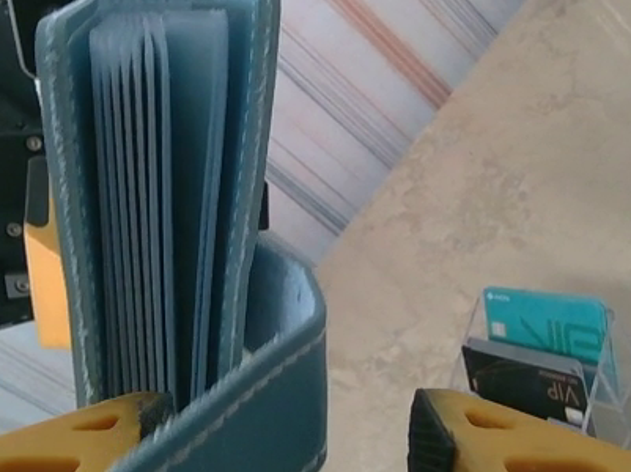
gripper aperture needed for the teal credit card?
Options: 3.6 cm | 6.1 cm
3.6 cm
